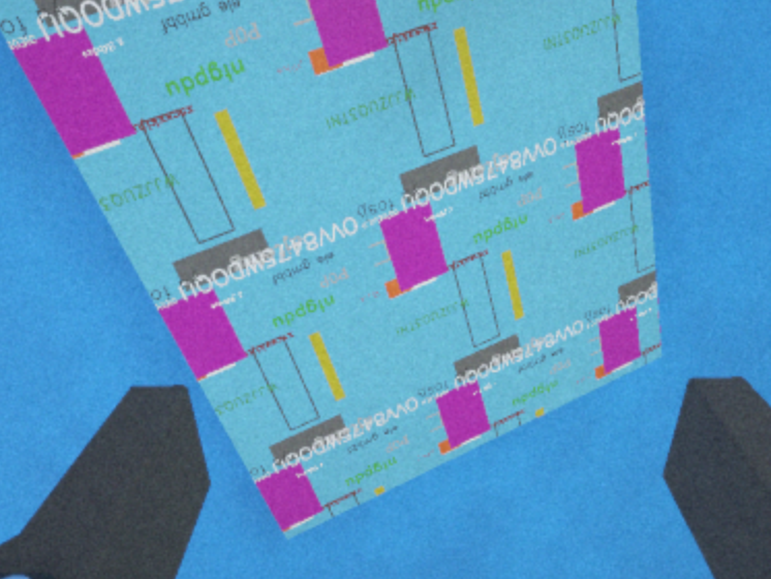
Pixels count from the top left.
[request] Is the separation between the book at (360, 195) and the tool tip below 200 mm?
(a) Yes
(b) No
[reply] (a) Yes
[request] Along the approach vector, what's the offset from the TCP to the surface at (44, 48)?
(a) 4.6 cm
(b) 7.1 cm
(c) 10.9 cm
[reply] (b) 7.1 cm
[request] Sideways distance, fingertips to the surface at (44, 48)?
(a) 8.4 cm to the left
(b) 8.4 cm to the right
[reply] (a) 8.4 cm to the left
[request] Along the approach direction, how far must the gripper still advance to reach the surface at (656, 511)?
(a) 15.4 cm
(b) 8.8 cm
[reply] (a) 15.4 cm
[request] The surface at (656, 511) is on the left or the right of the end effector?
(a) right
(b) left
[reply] (a) right
